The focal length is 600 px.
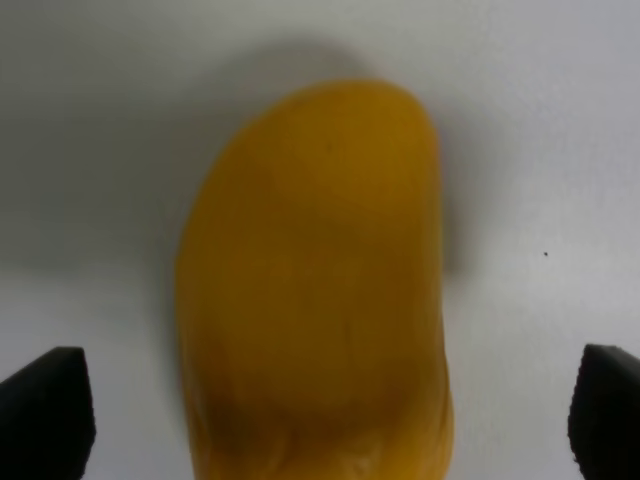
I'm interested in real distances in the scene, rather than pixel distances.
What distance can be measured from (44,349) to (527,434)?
0.427 ft

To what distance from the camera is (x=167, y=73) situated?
0.14m

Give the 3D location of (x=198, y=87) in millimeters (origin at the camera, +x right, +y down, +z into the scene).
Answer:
(-28, -37, 142)

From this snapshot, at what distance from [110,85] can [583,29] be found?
109 mm

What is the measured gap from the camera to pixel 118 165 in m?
0.15

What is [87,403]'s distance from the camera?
11.9 cm

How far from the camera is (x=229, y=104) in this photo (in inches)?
5.61

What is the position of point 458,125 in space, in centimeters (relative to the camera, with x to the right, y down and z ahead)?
(3.3, -2.8, 14.4)

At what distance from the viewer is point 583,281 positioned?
0.15m

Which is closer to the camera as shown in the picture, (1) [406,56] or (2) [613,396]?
(2) [613,396]

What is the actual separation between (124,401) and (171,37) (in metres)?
0.09

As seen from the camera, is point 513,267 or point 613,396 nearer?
point 613,396

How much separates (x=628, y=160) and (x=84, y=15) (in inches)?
5.17

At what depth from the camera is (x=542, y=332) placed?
0.515 feet

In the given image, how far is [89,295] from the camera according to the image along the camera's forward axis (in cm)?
15.5

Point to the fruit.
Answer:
[314,291]

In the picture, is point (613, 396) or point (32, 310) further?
point (32, 310)

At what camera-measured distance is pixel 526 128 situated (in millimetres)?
144
